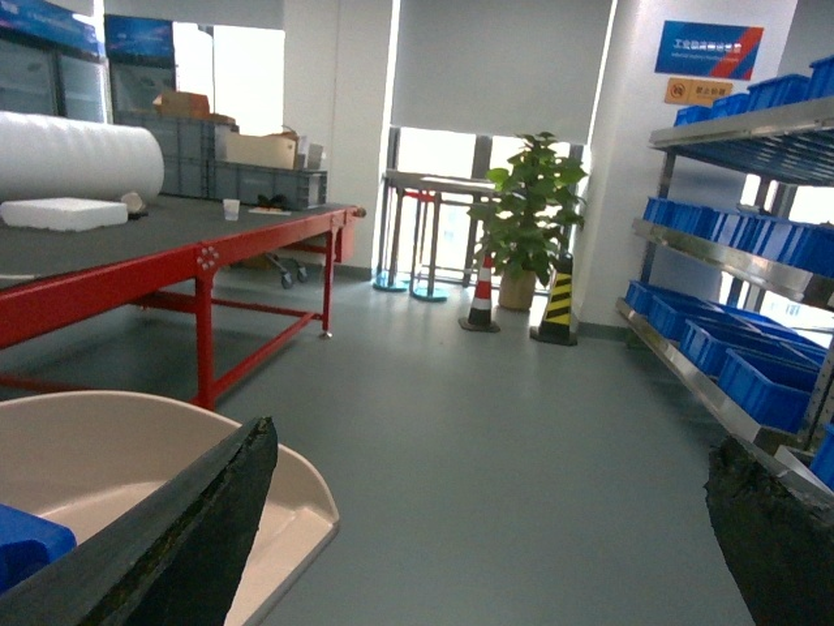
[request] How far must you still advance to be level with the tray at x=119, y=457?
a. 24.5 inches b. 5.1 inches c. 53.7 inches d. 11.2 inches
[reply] b
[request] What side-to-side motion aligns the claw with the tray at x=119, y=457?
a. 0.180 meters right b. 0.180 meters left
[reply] b
